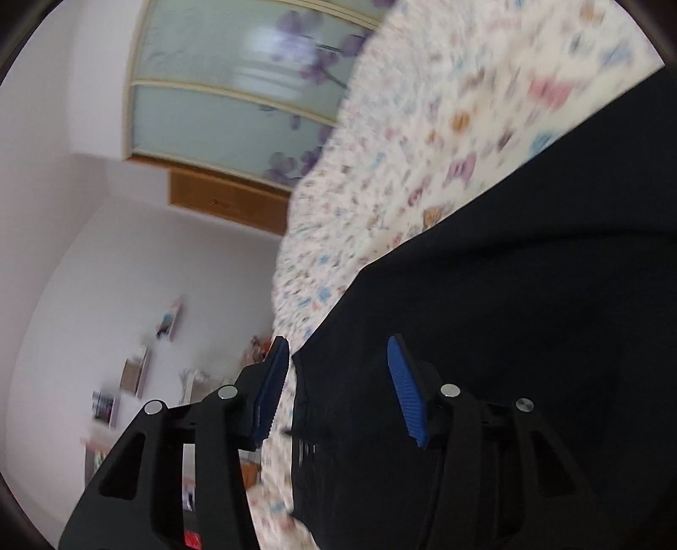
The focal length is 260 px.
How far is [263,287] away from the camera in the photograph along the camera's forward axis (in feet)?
9.550

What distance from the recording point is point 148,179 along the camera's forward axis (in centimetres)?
248.5

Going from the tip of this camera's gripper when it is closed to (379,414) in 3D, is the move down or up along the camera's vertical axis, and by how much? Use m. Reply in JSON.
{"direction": "down", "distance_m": 0.108}

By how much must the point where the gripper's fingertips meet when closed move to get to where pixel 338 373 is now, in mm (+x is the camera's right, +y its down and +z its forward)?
(-1, 107, 233)

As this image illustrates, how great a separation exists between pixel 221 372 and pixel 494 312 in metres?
2.470

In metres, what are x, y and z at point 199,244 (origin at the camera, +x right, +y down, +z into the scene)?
(-1.686, -0.371, 2.831)

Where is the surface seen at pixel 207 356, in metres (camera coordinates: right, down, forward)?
(-1.236, 0.764, 2.156)

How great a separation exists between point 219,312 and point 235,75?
2198 mm

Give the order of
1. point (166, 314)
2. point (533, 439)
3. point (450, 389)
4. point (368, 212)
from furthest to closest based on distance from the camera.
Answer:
point (166, 314)
point (368, 212)
point (450, 389)
point (533, 439)

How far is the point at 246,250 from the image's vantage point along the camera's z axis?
3110mm

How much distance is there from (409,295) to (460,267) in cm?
7.0

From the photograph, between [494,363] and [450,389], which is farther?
[494,363]

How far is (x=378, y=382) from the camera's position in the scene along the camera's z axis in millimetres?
254

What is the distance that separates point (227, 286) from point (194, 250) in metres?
0.635

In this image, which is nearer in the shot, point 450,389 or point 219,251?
point 450,389

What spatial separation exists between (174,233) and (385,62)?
306.5cm

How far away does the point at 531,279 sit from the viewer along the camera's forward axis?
5.00 inches

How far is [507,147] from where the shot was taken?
172 millimetres

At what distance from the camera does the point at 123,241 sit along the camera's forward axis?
2.296 meters

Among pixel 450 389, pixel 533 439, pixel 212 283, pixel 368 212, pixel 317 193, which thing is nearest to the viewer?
pixel 533 439

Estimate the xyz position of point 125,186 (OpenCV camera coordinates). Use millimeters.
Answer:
(-2885, -1197, 2513)

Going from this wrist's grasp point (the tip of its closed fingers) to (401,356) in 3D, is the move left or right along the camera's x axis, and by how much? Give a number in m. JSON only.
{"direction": "right", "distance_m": 0.025}

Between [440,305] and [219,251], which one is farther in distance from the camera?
[219,251]

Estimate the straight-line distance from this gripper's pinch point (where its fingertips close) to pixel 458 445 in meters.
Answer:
0.084

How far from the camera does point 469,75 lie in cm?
21.6

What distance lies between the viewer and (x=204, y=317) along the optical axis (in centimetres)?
235.9

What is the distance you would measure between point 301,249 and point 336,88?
148.4 centimetres
